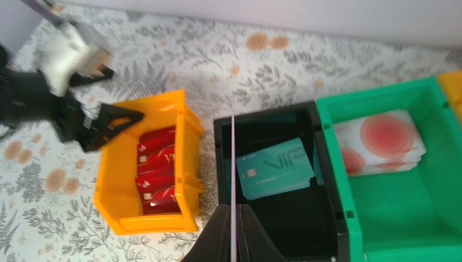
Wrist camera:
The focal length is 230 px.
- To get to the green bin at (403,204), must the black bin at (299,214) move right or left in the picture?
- Right
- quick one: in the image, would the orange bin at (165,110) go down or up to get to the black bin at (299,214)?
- Down
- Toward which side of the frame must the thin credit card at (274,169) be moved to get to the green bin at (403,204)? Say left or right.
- Right
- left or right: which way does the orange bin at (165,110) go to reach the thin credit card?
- Right
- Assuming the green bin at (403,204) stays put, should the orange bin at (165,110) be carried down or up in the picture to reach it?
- Down
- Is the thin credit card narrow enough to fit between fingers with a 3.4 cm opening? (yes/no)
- No
